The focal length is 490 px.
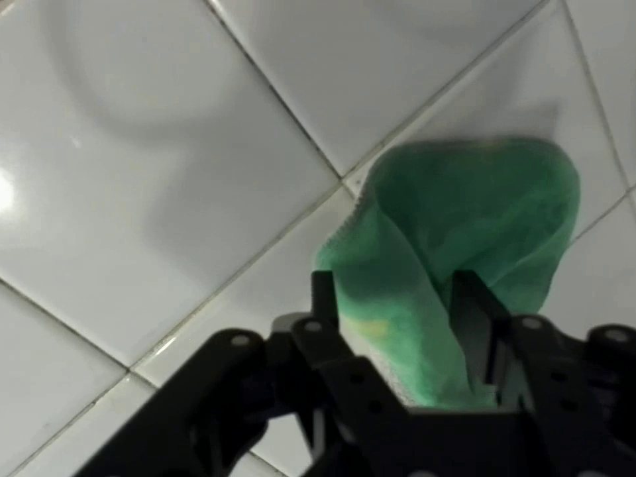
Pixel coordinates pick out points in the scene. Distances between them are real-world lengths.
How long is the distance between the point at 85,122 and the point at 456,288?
0.132 metres

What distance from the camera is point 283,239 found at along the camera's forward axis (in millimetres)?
191

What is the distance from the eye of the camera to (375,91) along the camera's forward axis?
18.1 cm

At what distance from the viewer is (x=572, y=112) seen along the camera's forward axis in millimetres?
216

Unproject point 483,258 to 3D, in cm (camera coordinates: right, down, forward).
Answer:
(6.5, 0.8, 19.1)

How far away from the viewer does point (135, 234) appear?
170 mm

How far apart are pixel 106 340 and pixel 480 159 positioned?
0.159 metres

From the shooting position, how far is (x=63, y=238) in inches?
6.41

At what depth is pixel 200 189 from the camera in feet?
0.565

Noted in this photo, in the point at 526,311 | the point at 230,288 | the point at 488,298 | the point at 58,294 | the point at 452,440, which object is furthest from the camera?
the point at 526,311

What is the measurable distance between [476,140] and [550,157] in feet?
0.097

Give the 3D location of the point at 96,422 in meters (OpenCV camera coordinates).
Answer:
(-0.089, 0.074, 0.192)

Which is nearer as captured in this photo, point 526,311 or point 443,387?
point 443,387

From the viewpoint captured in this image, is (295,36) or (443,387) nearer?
(295,36)

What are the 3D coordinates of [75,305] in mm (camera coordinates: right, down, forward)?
(-87, 24, 172)

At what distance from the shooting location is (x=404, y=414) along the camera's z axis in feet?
0.284

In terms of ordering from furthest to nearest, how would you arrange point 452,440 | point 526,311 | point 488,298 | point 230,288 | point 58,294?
point 526,311
point 230,288
point 58,294
point 488,298
point 452,440

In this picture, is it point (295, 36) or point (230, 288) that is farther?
point (230, 288)

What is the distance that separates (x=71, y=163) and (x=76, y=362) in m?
0.075

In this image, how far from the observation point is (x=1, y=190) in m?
0.151

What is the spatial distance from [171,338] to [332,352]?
100 millimetres

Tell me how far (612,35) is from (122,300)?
0.743 feet

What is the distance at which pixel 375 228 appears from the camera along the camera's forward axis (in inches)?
6.63
